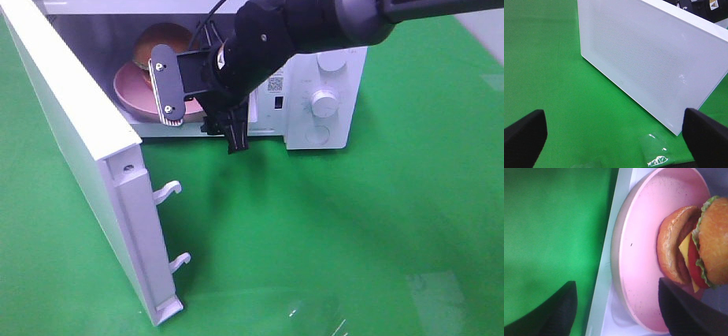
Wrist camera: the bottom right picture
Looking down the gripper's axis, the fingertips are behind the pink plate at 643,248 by 11 cm.
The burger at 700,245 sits 13 cm from the gripper's fingertips.
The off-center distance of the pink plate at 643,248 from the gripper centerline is 4 cm right.
